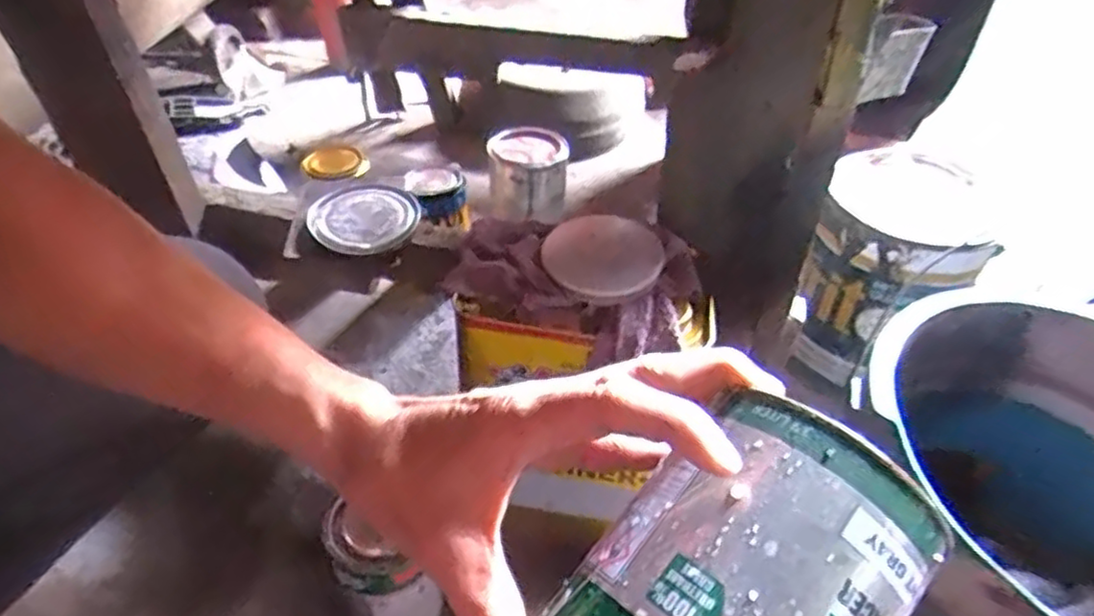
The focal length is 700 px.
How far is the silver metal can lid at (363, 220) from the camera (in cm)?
62.2
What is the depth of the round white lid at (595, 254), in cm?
45.8
